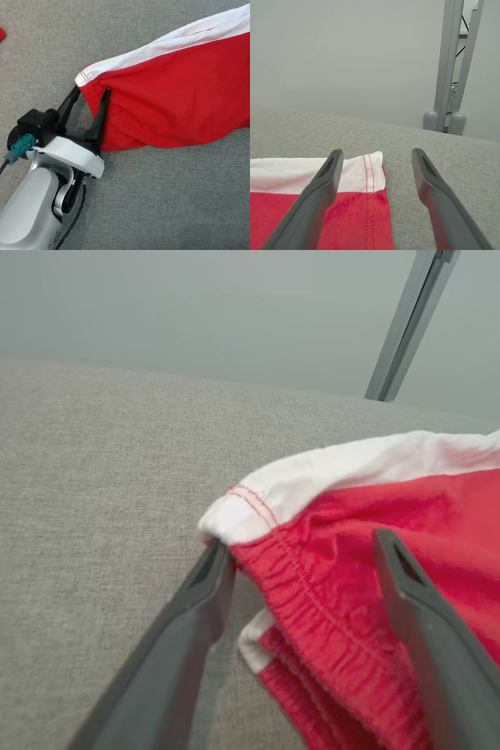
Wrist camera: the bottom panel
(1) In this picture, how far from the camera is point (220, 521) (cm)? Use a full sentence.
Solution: Relative to the camera, point (220, 521) sits at a depth of 10 centimeters.
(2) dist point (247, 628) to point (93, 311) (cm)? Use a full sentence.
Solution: The estimated distance from point (93, 311) to point (247, 628) is 55 centimeters.
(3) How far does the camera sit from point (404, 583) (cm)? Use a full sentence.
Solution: Point (404, 583) appears at a camera distance of 8 centimeters.
